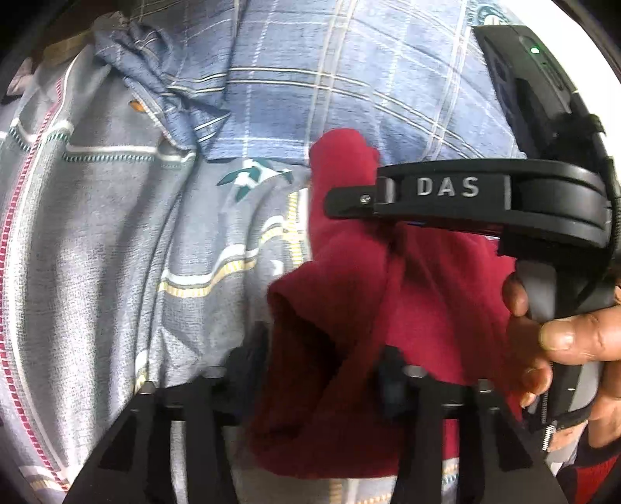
Input: Going by depth from the camera, is point (304, 116) the nearer one relative to point (158, 308)? Return a boolean.
Output: False
Input: Going by depth from the camera, is point (409, 104) the nearer one relative to point (132, 272)? Return a boolean.
Output: False
Input: Depth estimate for point (393, 97), please. Report lengths in mm. Roughly is fine. Reply in plain English.
Output: I'd say 240 mm.
Input: Work out how far point (393, 97) is from point (372, 116). Report lengths in mm. Roughly is fine. Reply in plain English.
Output: Approximately 42 mm.
